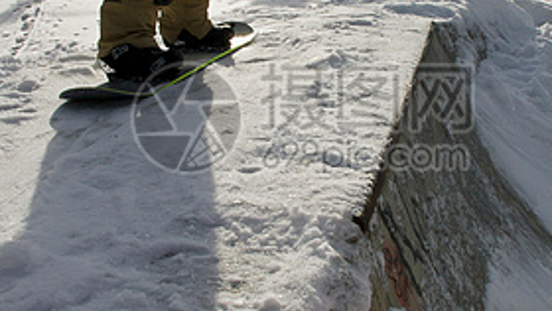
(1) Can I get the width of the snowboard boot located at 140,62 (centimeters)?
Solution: About 13.8 cm.
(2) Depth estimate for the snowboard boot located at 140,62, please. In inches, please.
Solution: It's 104.4 in away.
